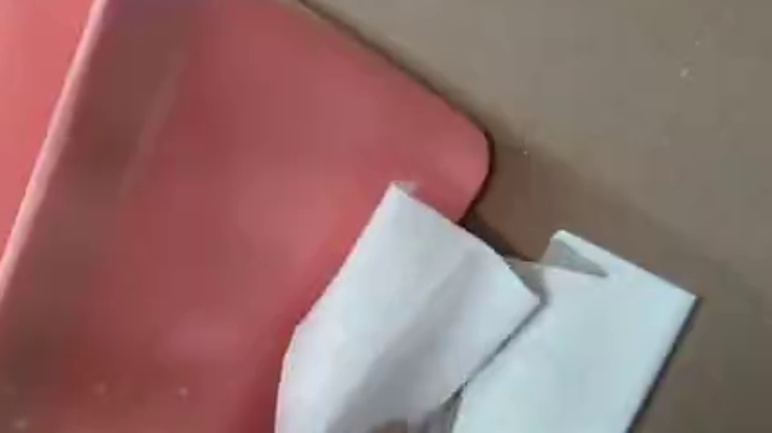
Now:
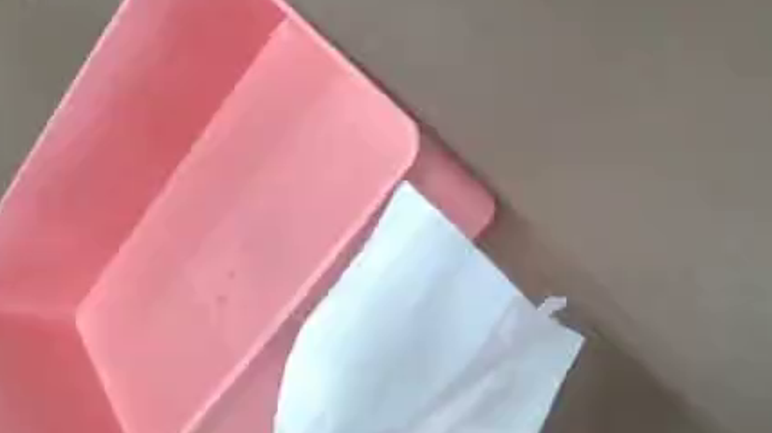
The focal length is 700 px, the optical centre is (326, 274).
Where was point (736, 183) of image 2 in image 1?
out of view
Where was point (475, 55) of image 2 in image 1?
out of view
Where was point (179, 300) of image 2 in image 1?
hidden
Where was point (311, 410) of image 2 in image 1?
moved
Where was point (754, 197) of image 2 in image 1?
out of view
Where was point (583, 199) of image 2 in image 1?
[672, 84]
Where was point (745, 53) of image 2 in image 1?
out of view
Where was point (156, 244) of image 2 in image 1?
hidden
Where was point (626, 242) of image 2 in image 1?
out of view
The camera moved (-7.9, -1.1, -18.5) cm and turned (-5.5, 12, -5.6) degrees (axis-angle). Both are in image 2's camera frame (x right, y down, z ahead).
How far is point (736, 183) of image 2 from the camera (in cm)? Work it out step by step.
Match in image 1: out of view, so can't triangulate
Estimated depth ≈ 29.4 cm
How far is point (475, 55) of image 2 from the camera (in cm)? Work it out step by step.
Match in image 1: out of view, so can't triangulate
Estimated depth ≈ 38.3 cm
